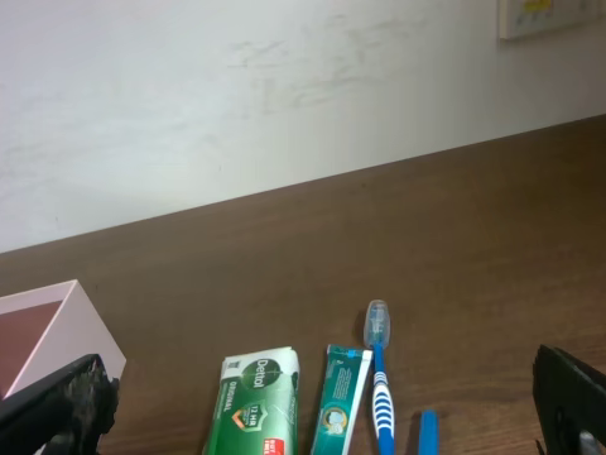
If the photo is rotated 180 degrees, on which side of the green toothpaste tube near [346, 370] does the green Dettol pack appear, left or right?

right

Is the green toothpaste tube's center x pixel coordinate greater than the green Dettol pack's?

yes

